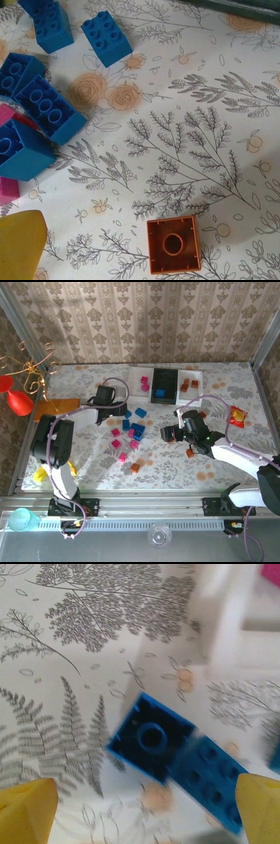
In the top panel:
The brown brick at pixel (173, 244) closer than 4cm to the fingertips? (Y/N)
N
